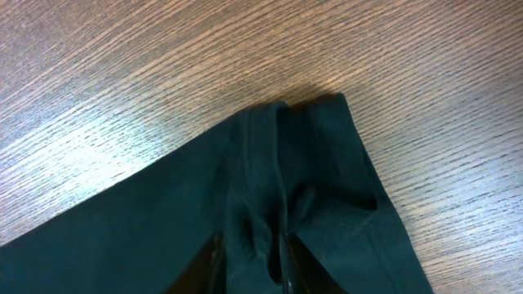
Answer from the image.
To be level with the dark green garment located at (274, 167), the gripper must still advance 2.1 inches.
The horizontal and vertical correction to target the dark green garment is 0.3 inches right and 0.0 inches up.
